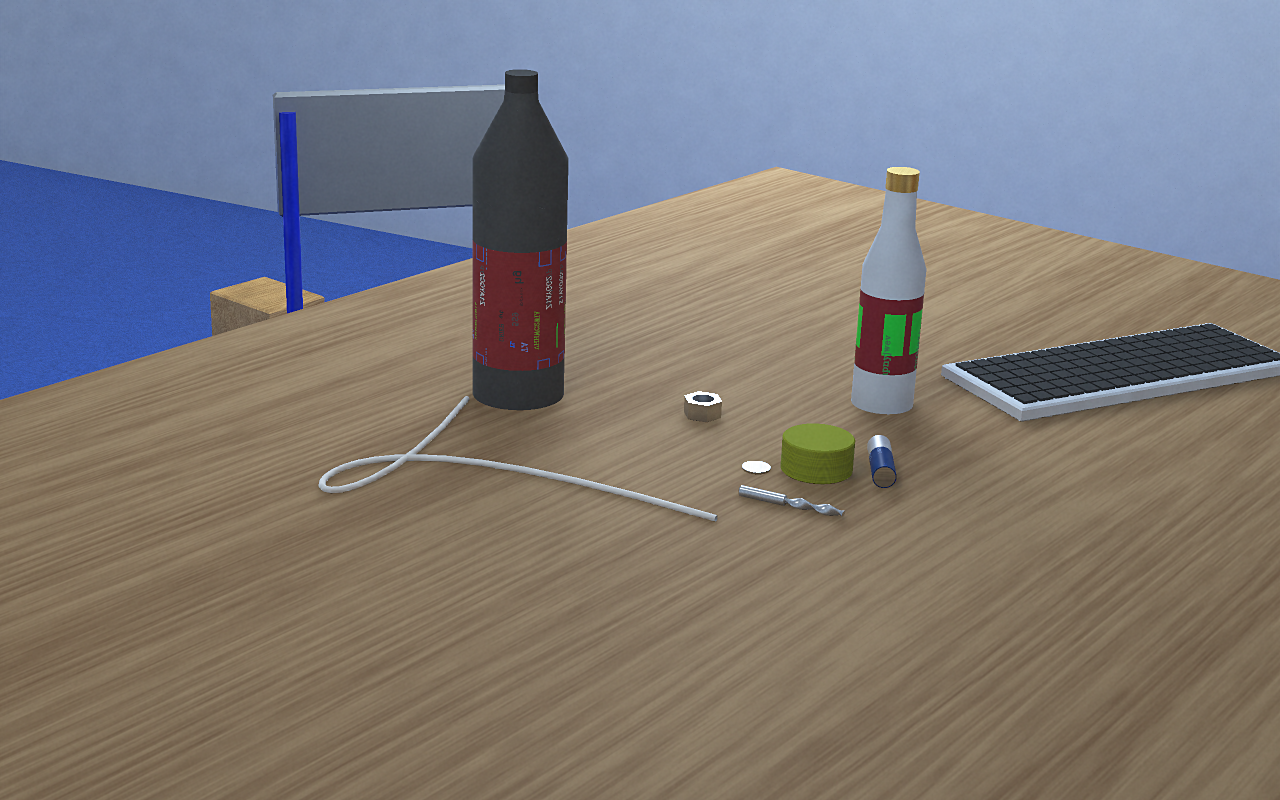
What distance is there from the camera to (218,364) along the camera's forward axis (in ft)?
5.808

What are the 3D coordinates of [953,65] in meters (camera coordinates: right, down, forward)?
(0.749, -0.799, 4.265)

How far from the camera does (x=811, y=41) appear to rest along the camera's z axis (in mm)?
4406

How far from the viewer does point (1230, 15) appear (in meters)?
3.948

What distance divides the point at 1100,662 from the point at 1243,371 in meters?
0.643

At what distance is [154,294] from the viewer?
4591mm

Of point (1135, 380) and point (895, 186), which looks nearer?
point (895, 186)

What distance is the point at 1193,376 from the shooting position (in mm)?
1794

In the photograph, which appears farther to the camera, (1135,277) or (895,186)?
(1135,277)

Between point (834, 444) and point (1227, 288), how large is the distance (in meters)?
0.789

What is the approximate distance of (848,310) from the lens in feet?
6.537

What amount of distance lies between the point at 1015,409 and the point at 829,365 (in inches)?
8.26

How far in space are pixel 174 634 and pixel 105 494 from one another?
0.255 m

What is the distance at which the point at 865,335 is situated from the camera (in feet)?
5.553

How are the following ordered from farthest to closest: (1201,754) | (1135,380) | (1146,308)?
(1146,308) > (1135,380) > (1201,754)

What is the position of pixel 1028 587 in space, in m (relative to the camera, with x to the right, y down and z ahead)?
(0.301, 0.145, 1.386)

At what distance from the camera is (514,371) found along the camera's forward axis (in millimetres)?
1671
